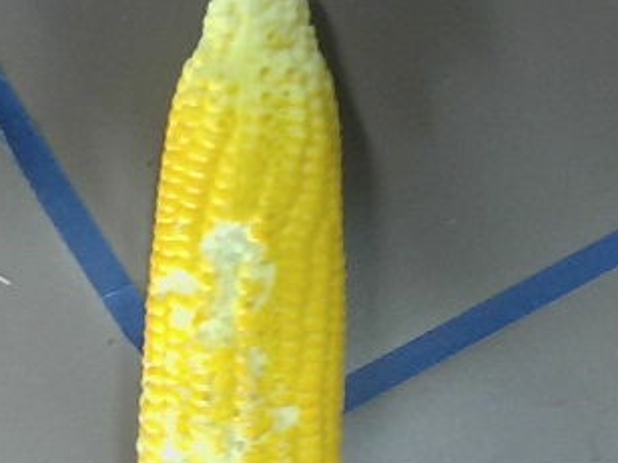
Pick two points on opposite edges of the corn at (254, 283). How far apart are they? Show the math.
True size ≈ 4.7 cm
Opposite edges: (149, 278), (344, 288)
Apparent size = sqrt((344 - 149)^2 + (288 - 278)^2) = 195 px
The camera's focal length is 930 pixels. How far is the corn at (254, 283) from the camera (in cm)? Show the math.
Distance from the camera = focal length * true size / apparent size = 930 * 4.7 / 195 = 22.4 cm
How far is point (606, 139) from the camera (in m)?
0.260
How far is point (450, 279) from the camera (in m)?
0.263
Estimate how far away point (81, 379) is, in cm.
26.0
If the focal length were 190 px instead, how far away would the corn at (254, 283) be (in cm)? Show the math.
Distance from the camera = focal length * true size / apparent size = 190 * 4.7 / 195 = 4.6 cm
